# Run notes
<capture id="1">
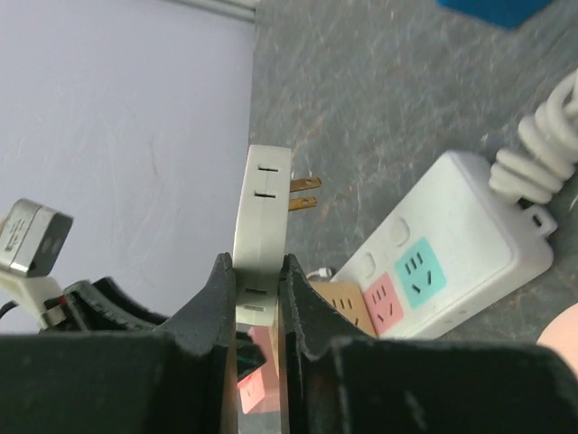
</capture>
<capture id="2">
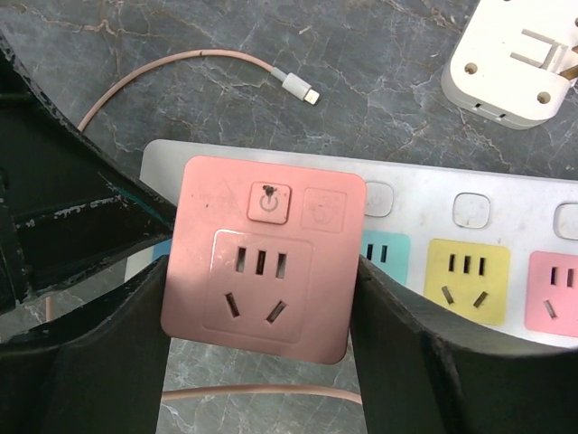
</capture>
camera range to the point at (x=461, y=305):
17.3 cm
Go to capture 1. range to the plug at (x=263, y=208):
13.1 cm
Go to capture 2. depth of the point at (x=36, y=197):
12.5 cm
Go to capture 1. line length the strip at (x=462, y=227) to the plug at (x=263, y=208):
13.4 cm
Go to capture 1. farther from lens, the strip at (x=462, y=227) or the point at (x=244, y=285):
the strip at (x=462, y=227)
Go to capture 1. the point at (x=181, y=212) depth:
69.3 cm
